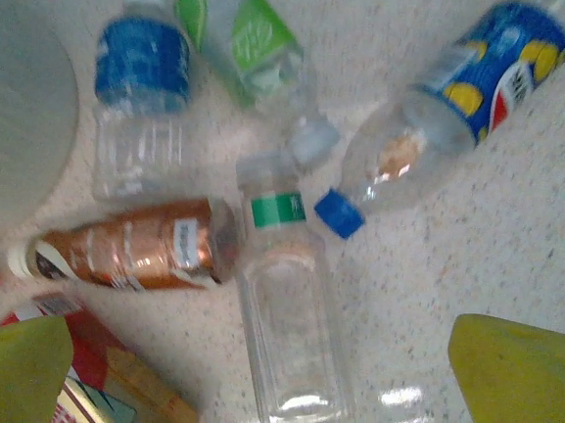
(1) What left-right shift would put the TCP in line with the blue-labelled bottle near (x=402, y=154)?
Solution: 3.5 in to the right
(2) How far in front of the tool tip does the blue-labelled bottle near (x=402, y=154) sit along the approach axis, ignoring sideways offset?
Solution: 5.9 in
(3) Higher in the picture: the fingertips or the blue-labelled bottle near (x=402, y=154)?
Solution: the blue-labelled bottle near (x=402, y=154)
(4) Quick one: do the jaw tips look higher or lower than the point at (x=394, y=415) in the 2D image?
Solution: higher
